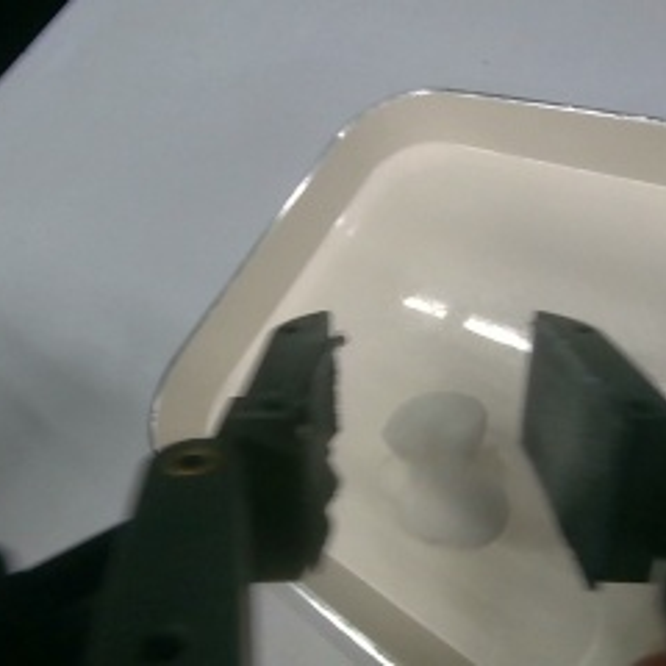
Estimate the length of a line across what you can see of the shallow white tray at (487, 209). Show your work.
Physical size ≈ 15.1 cm
Edges: (349, 630), (627, 118)
Apparent size = √((627 - 349)² + (630 - 118)²) = 583 px
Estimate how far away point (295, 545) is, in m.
0.08
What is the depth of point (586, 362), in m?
0.09
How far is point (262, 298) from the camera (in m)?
0.20
